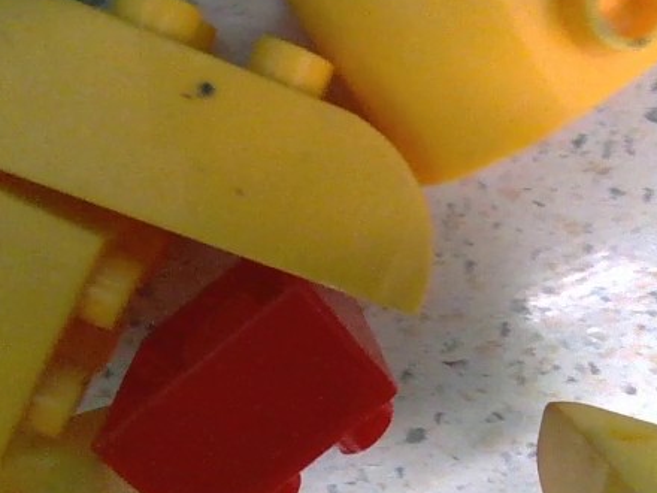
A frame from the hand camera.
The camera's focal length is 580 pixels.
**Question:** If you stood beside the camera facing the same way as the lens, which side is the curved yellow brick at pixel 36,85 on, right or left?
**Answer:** Left.

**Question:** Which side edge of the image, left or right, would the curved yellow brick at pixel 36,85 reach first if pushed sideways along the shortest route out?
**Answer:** Left.

